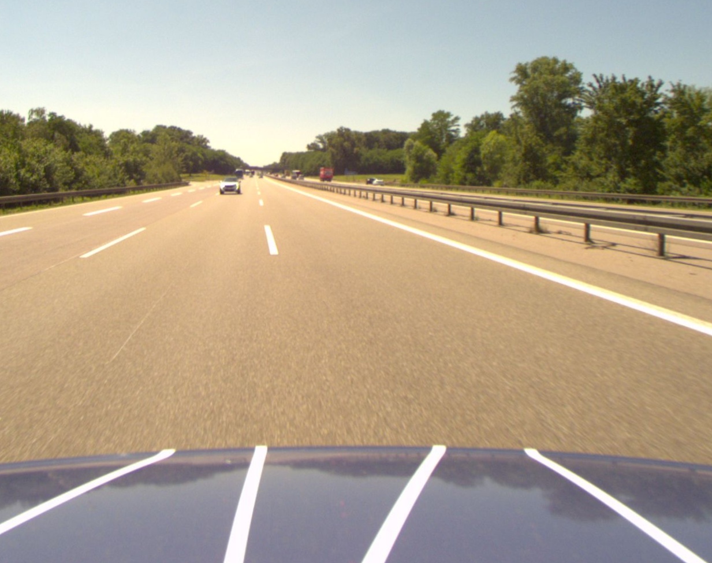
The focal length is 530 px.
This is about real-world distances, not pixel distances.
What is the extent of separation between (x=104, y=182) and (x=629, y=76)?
43821mm

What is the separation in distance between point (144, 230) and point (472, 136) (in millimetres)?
67912

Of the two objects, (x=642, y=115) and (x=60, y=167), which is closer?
(x=60, y=167)

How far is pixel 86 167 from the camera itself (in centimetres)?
3833

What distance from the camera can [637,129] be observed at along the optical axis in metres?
42.0

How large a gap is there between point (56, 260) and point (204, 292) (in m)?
4.58

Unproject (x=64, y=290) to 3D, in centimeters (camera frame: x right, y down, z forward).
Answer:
(-439, 17, 739)

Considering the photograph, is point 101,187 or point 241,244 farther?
point 101,187

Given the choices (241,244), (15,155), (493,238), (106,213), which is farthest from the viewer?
(15,155)

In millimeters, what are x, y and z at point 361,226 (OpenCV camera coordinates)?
(24, -1797, 16834)

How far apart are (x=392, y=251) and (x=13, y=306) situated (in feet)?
24.2

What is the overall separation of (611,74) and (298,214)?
3736 cm

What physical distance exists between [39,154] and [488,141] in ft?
196

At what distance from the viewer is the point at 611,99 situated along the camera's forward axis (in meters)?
46.8

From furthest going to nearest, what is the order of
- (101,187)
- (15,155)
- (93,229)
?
(101,187) → (15,155) → (93,229)

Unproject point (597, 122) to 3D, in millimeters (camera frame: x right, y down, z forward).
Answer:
(20043, -13848, 47493)

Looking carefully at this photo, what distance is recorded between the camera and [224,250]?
37.1 ft

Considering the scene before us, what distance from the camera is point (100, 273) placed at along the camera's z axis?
28.8 feet

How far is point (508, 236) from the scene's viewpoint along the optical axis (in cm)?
1430

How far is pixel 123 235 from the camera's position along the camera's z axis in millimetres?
14142

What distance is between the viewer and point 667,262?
1040cm

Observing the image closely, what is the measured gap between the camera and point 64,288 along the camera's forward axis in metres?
7.51

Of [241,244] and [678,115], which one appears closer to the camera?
[241,244]
